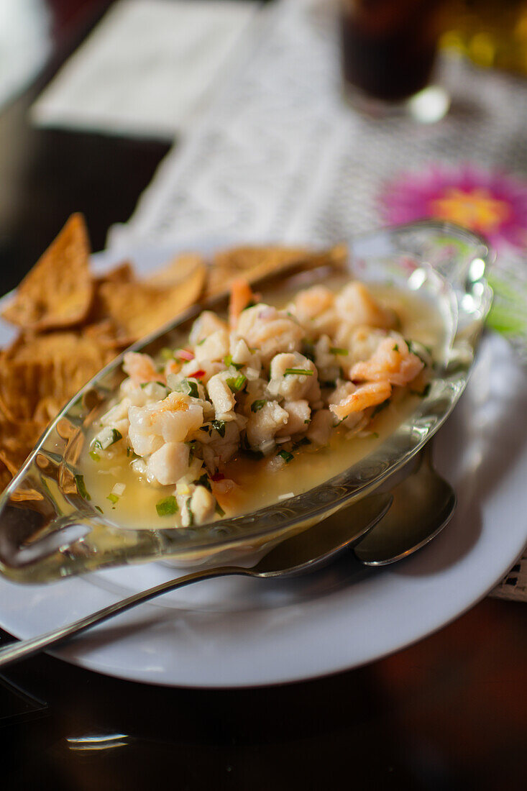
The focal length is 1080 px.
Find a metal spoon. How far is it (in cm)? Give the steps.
Location: (409, 515)
Endpoints: (372, 564), (439, 475)
Size in the image = sqrt((439 - 372)^2 + (564 - 475)^2) = 111 px
True size: about 4.2 cm
Distance from the camera = focal length * true size / size in the image = 1080 * 4.2 / 111 = 40.9 cm
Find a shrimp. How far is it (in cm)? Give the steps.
Location: (390, 364)
Endpoints: (350, 372), (420, 358)
Size in the image = sqrt((420 - 350)^2 + (372 - 358)^2) = 71 px
True size: about 2.9 cm
Distance from the camera = focal length * true size / size in the image = 1080 * 2.9 / 71 = 44.1 cm
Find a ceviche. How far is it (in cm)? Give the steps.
Location: (253, 403)
Endpoints: (83, 483), (424, 313)
Size in the image = sqrt((424 - 83)^2 + (483 - 313)^2) = 381 px
True size: about 14.9 cm
Distance from the camera = focal length * true size / size in the image = 1080 * 14.9 / 381 = 42.2 cm
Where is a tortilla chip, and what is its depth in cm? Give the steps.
Location: (267, 263)
Endpoints: (210, 271), (346, 252)
Size in the image = sqrt((346 - 210)^2 + (271 - 252)^2) = 137 px
True size: about 6.7 cm
Distance from the camera = focal length * true size / size in the image = 1080 * 6.7 / 137 = 52.8 cm
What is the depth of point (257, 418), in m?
0.414
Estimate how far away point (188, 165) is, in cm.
66.7
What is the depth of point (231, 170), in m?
0.671
